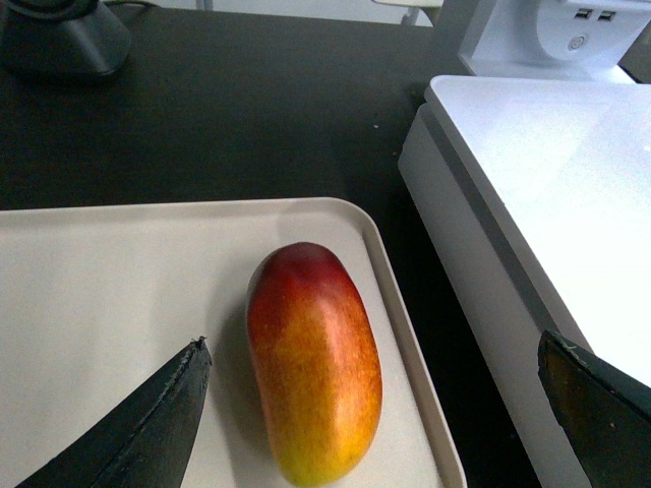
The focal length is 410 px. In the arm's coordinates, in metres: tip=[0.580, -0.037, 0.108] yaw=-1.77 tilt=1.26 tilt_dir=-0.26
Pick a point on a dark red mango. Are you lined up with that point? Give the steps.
Dark red mango: pixel (313, 362)
Going straight down, the gripper lands at: (326, 446)
Offset right in the picture ≈ -0.008 m
Offset up in the picture ≈ 0.029 m
Picture right, in the arm's axes = (cos(yaw), sin(yaw)) = (cos(-1.77), sin(-1.77)) = (-0.198, -0.980)
Picture up, in the arm's axes = (-sin(yaw), cos(yaw)) = (0.980, -0.198)
Move = offset right × picture right + offset up × picture up = -0.008 × (-0.198, -0.980) + 0.029 × (0.980, -0.198) = (0.030, 0.002) m
New position = tip + move = (0.580, -0.037) + (0.030, 0.002) = (0.610, -0.035) m
Distance to move = √(0.030² + 0.002²) = 0.030 m
Lined up (within 0.02 m)? 0.030 ≥ 0.02, so no
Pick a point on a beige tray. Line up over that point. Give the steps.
Beige tray: pixel (93, 286)
Going straight down, the gripper lands at: (326, 446)
Offset right in the picture ≈ -0.133 m
Offset up in the picture ≈ 0.096 m
Picture right, in the arm's axes = (cos(yaw), sin(yaw)) = (cos(-1.77), sin(-1.77)) = (-0.198, -0.980)
Picture up, in the arm's axes = (-sin(yaw), cos(yaw)) = (0.980, -0.198)
Move = offset right × picture right + offset up × picture up = -0.133 × (-0.198, -0.980) + 0.096 × (0.980, -0.198) = (0.120, 0.111) m
New position = tip + move = (0.580, -0.037) + (0.120, 0.111) = (0.700, 0.074) m
Distance to move = √(0.120² + 0.111²) = 0.163 m
Lined up before the move (within 0.02 m)? 0.163 ≥ 0.02, so no
